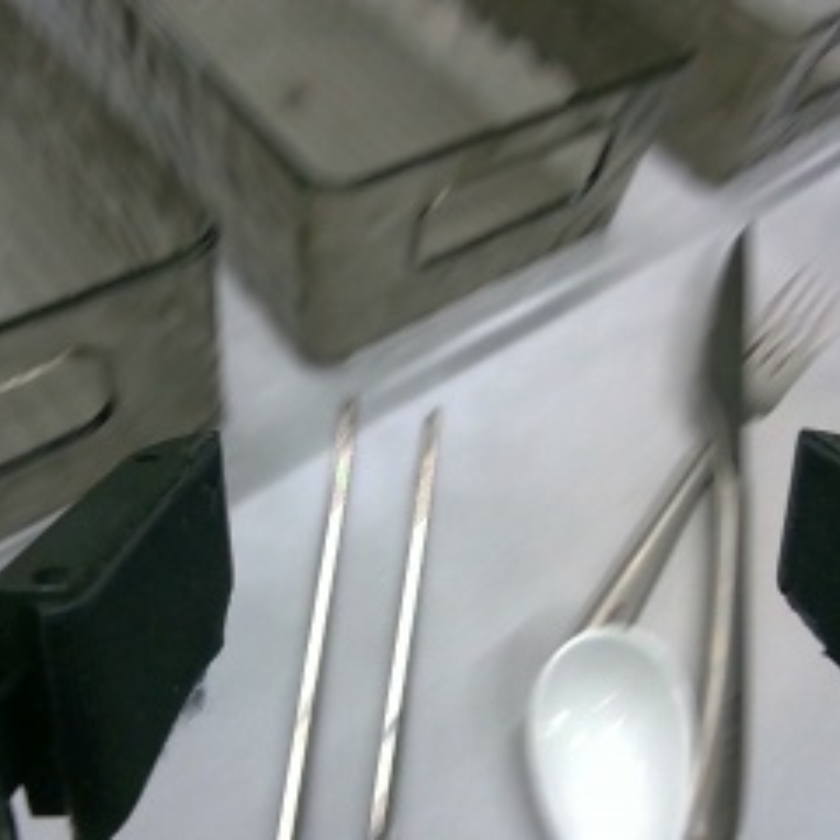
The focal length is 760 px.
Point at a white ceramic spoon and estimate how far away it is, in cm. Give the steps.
Pixel: (610, 747)
Opposite edges: (526, 733), (691, 733)
Size in the image = 691 - 526 = 165 px
True size ≈ 4.2 cm
Depth = focal length · true size / size in the image = 760 · 4.2 / 165 = 19.3 cm
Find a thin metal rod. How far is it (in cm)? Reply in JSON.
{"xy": [341, 463], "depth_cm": 23.3}
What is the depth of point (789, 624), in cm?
22.8
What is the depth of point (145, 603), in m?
0.073
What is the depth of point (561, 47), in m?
0.297
